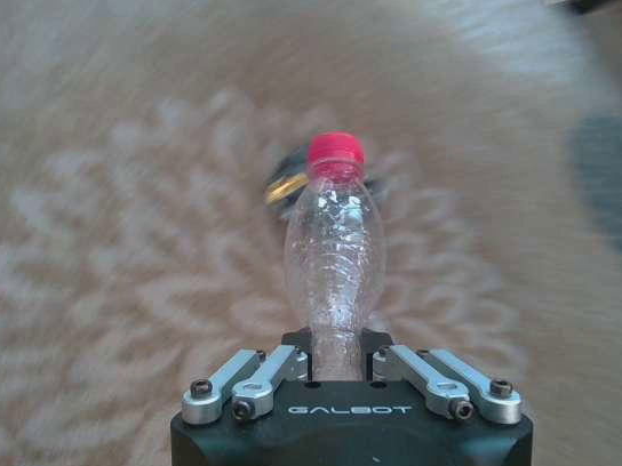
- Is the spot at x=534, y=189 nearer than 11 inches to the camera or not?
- No
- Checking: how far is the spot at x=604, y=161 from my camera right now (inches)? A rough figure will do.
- Around 27 inches
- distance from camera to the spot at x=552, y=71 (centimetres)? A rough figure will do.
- Around 77 centimetres
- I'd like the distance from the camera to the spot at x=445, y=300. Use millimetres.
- Around 425 millimetres
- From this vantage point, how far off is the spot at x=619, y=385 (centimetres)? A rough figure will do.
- Around 47 centimetres
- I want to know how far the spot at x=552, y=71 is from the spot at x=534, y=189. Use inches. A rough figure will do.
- Around 13 inches
